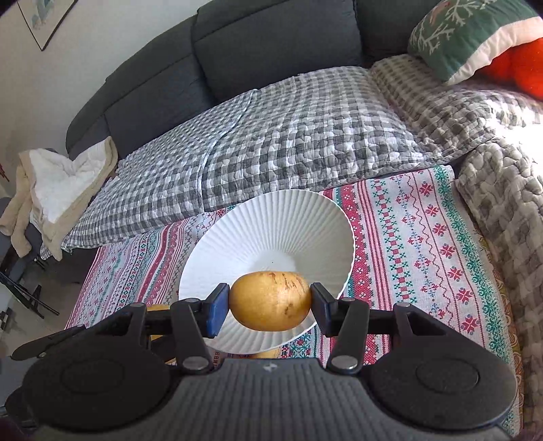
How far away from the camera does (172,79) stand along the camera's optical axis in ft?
2.64

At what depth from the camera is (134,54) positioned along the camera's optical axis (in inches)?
33.49

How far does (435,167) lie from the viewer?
247mm

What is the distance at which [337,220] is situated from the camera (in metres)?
0.26

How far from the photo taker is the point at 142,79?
0.84m

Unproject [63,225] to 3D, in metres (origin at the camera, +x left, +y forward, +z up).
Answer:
(0.871, 0.807, 0.023)

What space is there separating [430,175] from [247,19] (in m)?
0.76

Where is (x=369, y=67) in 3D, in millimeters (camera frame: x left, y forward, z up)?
(-303, 604, 493)

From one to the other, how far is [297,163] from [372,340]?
0.26 meters

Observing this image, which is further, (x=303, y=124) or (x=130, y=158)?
(x=130, y=158)

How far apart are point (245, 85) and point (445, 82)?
64.4cm

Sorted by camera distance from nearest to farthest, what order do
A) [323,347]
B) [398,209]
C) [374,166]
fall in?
1. [323,347]
2. [398,209]
3. [374,166]

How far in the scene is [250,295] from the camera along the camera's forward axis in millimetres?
124

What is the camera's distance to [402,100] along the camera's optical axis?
393mm

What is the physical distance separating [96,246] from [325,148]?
0.68m

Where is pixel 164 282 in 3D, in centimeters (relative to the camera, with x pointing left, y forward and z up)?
(16.8, 37.3, -8.3)

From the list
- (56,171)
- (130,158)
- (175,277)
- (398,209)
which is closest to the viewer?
(398,209)

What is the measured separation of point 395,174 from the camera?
0.28 m

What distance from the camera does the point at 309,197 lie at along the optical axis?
30.1cm

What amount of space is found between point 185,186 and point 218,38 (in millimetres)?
622

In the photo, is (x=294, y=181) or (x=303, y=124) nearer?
(x=294, y=181)

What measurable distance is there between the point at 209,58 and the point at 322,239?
82.0cm
